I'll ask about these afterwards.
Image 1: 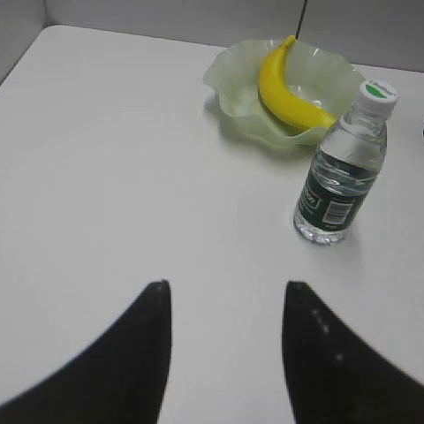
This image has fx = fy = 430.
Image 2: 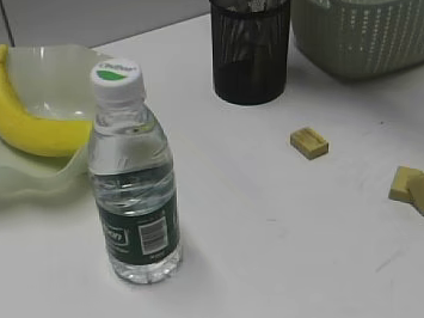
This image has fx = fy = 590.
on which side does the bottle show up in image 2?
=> left
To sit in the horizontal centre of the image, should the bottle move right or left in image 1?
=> left
